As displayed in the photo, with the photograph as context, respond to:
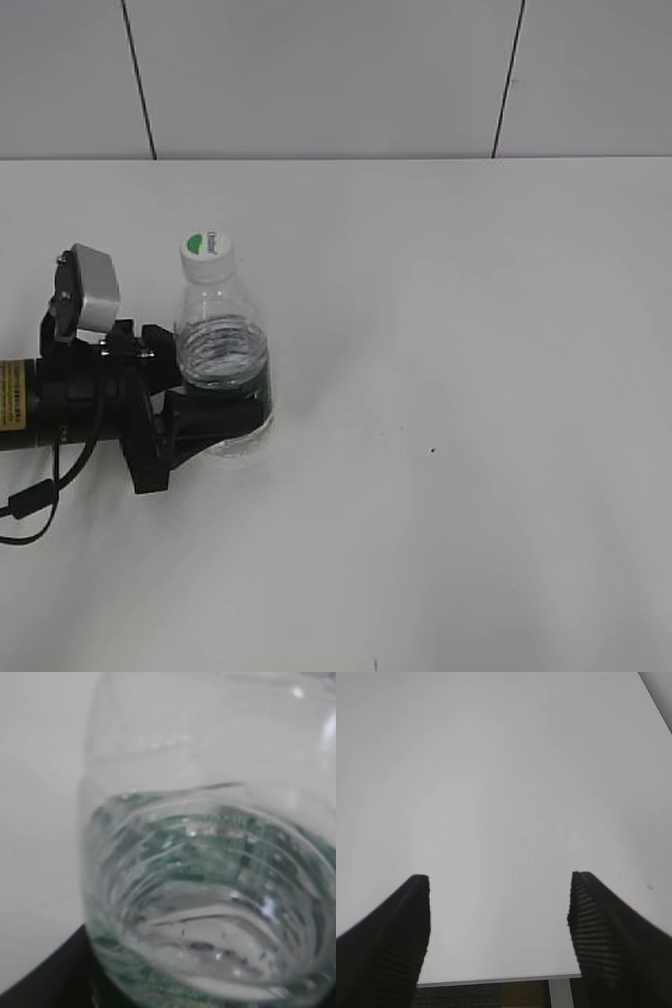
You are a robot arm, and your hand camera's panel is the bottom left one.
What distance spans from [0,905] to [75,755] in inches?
5.50

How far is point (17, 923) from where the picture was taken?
17.3 cm

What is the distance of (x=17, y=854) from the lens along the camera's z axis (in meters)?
0.20

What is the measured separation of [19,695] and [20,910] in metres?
0.24

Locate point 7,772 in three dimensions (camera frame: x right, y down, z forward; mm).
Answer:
(-103, -44, 258)

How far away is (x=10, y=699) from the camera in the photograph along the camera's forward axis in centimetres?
34.1

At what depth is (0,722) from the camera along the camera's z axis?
308mm

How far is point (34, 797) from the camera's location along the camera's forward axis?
0.24 meters

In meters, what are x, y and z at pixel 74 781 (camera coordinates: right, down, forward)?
(-0.062, -0.038, 0.260)

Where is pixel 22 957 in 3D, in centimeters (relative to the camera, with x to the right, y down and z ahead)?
(-5.7, 4.7, 16.1)

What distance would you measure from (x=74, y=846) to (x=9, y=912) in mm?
51

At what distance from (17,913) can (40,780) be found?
0.11 metres

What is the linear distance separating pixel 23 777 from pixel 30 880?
0.09 m

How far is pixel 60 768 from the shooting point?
0.27 m

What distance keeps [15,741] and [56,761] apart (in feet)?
0.13

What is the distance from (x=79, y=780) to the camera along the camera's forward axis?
0.26 m

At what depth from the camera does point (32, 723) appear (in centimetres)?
31.4

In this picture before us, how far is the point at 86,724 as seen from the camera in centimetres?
32.5
